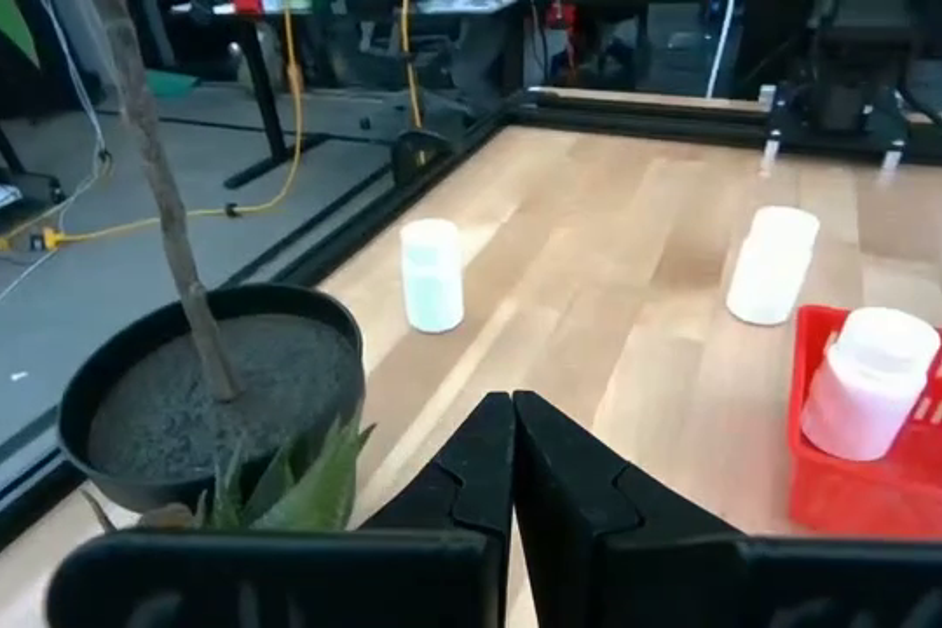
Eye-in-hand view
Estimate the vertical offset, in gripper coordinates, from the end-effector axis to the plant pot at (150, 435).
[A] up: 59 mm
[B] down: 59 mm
[B] down: 59 mm
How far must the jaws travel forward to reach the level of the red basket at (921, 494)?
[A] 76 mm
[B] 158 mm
[A] 76 mm
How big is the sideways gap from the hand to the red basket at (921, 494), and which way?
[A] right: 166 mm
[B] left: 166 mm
[A] right: 166 mm
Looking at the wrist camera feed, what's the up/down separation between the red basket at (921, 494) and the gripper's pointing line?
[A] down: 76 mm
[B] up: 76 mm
[A] down: 76 mm
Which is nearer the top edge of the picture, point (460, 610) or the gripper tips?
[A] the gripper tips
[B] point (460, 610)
[A] the gripper tips
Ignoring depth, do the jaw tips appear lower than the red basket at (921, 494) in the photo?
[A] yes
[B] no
[B] no
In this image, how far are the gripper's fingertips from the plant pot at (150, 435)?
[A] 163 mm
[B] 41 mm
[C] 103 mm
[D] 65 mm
[A] 163 mm
